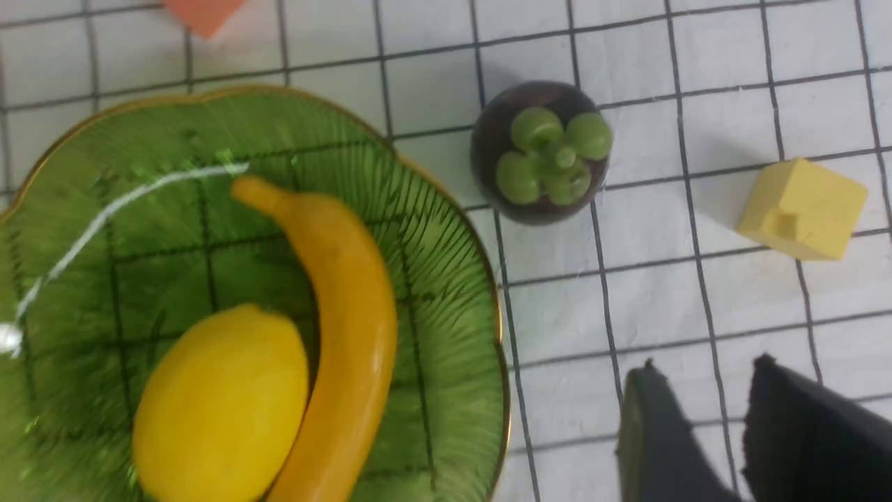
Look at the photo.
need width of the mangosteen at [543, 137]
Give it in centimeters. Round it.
around 6 centimeters
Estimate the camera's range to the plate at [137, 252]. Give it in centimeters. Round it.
around 30 centimeters
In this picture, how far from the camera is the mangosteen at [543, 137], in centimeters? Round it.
around 25 centimeters
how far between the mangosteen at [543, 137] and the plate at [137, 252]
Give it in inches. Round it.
around 8 inches
